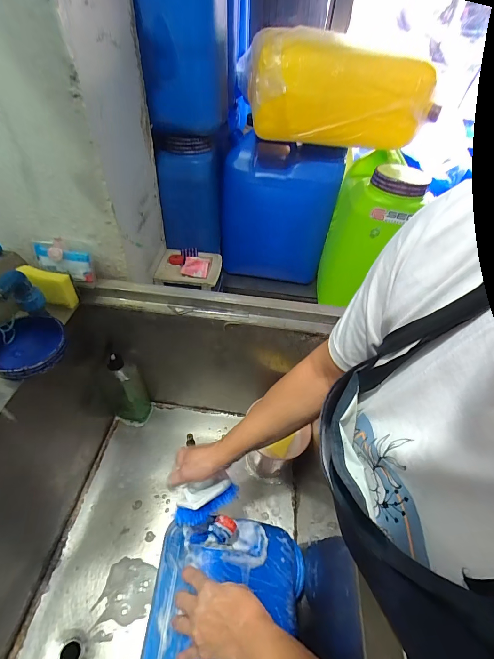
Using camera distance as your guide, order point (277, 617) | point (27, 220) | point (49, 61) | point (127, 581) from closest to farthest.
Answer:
point (49, 61) → point (277, 617) → point (27, 220) → point (127, 581)

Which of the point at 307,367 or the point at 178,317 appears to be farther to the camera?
the point at 178,317

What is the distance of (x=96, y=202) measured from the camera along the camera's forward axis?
1.761 feet

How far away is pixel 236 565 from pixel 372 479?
0.339 m

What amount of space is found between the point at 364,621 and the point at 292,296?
2.831ft

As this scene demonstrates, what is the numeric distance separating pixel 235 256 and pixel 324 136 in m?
0.424

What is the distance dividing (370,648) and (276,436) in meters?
0.234

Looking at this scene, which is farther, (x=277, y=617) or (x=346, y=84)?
(x=346, y=84)

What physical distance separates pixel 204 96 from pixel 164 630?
3.599ft

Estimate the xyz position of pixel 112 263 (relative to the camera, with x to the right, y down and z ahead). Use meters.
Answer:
(-0.280, -0.137, 0.632)

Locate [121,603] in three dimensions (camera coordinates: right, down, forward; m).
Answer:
(-0.255, 0.553, 0.613)

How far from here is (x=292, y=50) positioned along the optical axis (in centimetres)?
60.1

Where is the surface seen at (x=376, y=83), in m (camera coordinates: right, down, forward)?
(0.263, -0.499, 0.614)

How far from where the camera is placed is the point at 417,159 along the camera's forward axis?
32.06 inches

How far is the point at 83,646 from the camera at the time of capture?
0.570 m

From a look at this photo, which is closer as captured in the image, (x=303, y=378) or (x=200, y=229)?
(x=303, y=378)

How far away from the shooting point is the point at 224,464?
1.554ft

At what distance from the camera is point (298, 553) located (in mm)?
598

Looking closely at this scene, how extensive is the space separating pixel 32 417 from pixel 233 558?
637 millimetres

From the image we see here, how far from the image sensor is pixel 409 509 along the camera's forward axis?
22.7 cm

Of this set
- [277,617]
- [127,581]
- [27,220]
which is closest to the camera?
[277,617]

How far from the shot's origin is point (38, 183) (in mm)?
517

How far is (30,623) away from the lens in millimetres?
582
